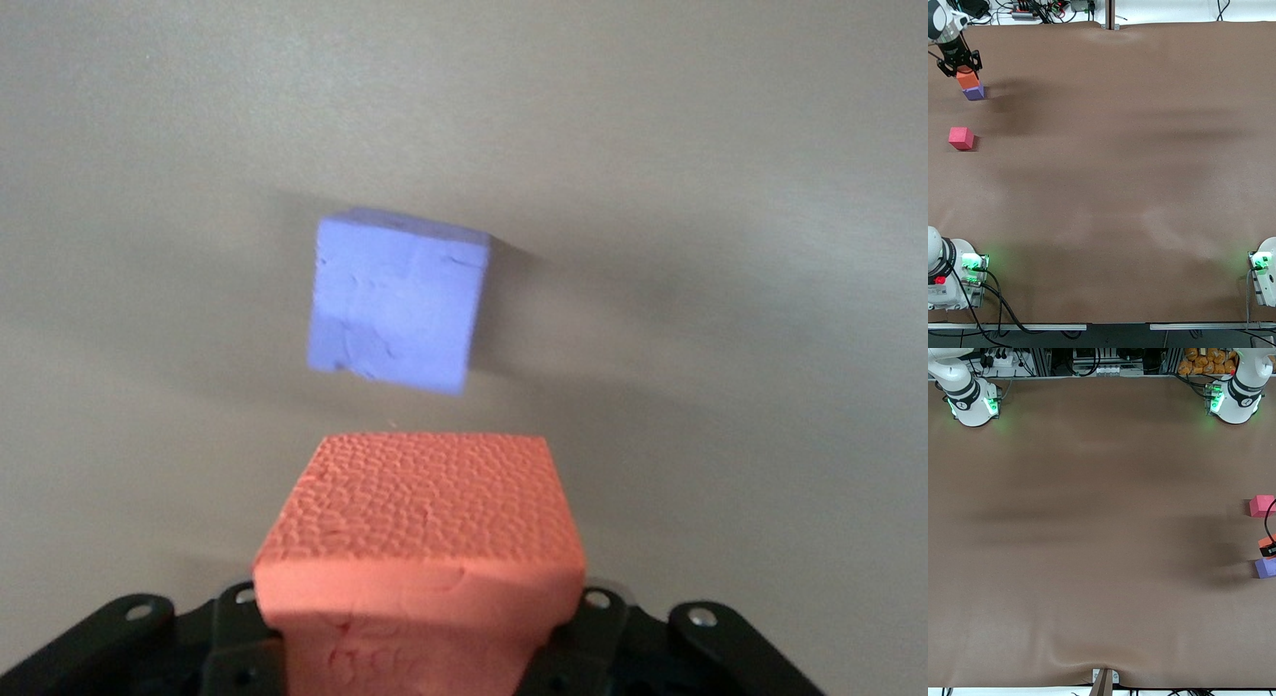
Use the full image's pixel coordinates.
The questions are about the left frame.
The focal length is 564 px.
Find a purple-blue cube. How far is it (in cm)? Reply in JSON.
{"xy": [395, 299], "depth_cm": 20.8}
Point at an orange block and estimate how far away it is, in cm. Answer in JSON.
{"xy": [420, 538], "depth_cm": 10.2}
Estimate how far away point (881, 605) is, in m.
0.307
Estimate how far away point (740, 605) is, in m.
0.312
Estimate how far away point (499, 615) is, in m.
0.099
